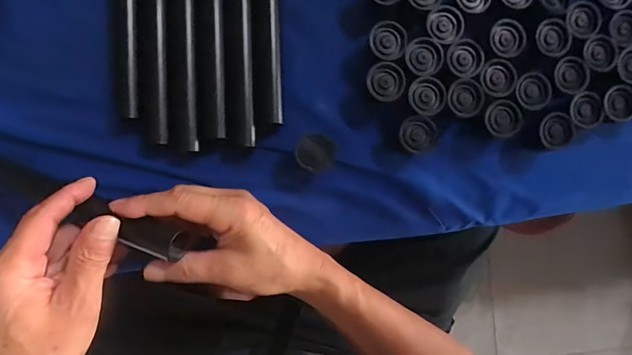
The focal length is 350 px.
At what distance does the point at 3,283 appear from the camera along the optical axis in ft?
0.671

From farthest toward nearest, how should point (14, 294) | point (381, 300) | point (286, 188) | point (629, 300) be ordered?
point (629, 300) → point (286, 188) → point (381, 300) → point (14, 294)

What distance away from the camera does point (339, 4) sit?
353mm

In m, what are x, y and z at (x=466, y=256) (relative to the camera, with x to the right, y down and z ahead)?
(0.186, 0.098, 0.438)

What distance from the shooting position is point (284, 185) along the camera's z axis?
33.9 centimetres

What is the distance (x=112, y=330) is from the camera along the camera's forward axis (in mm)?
450

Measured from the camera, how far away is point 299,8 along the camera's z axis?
1.140 ft

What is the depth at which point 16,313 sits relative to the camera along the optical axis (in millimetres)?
205

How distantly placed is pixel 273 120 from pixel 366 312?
7.30 inches

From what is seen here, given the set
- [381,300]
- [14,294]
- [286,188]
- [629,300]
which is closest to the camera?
[14,294]

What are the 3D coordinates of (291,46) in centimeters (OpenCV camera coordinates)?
(-2.4, -12.9, 34.6)

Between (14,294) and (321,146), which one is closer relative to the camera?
(14,294)

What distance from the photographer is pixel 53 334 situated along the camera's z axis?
0.214 meters

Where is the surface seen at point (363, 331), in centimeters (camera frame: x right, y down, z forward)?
(4.0, 13.1, 30.1)

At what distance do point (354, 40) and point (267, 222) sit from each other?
0.203 metres

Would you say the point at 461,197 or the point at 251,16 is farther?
the point at 461,197

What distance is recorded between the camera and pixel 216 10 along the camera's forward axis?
0.320 meters

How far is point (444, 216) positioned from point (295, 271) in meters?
0.167

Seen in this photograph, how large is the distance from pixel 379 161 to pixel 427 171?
51 millimetres

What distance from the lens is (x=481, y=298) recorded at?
1051 mm

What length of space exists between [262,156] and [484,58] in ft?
0.733

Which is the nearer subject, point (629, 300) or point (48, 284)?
point (48, 284)

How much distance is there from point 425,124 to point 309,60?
12.9 centimetres
